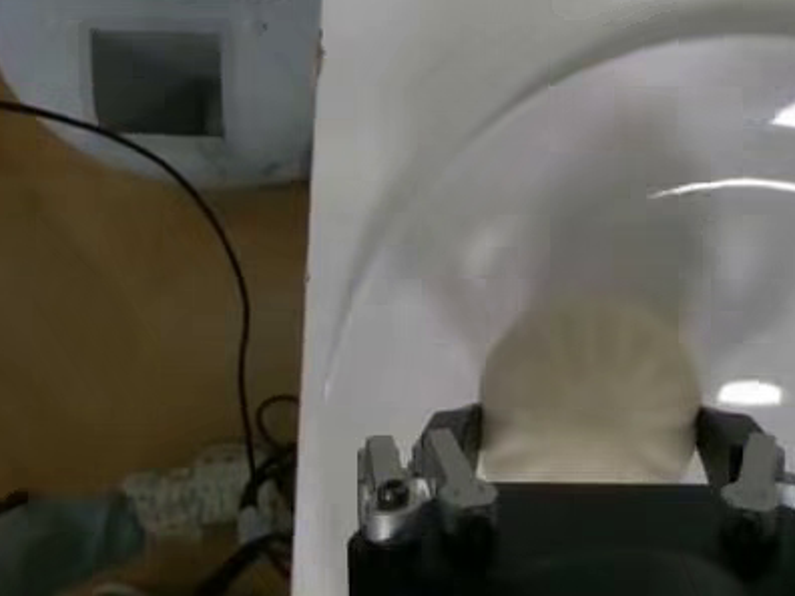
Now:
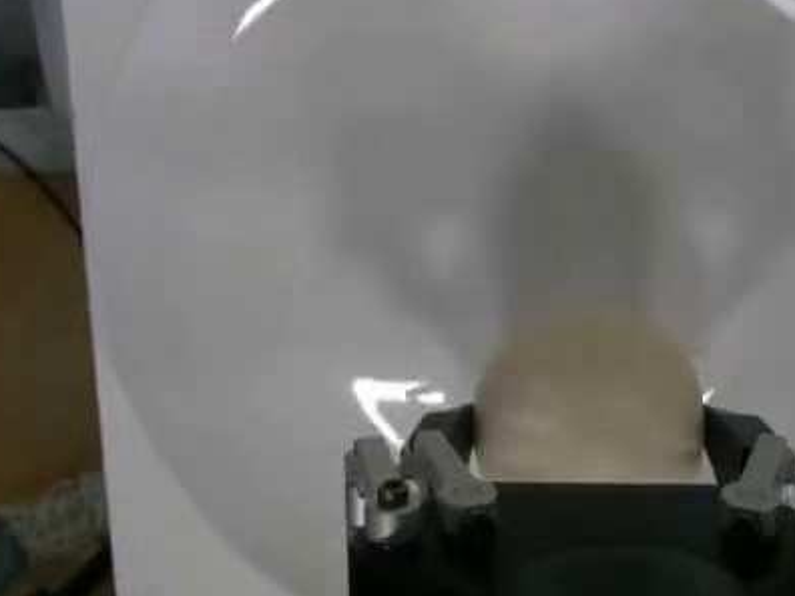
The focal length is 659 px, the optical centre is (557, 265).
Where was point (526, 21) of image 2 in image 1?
[758, 241]
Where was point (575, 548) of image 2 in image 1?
on the gripper
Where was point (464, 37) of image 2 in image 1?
[693, 250]
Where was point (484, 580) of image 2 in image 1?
on the gripper
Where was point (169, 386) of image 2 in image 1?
hidden
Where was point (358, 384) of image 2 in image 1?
hidden
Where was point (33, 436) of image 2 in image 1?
[159, 420]
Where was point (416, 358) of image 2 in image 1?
hidden
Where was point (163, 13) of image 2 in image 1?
[415, 213]
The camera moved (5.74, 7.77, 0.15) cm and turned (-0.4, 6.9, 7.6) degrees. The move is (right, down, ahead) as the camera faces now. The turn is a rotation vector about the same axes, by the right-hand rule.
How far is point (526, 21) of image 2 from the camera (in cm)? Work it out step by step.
Same point in image 1: (758, 241)
Lens distortion: small
Without the rotation = (758, 241) rotated by (0.4, -6.9, -7.6) degrees = (669, 217)
Shift in y = 217 - 21 = 196 px
Pixels from centre = 217 - 265 = -48 px
Depth = (focal length * move down - pixels from centre * move ahead) / shift = (659 * 7.77 - (-48) * 0.15) / 196 = (5120.43 - (-7.2)) / 196 = 5127.63 / 196 = 26.2 cm
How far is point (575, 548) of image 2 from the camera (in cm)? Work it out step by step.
Same point in image 1: it moves with the camera, so can't triangulate
Depth ≈ 14.1 cm
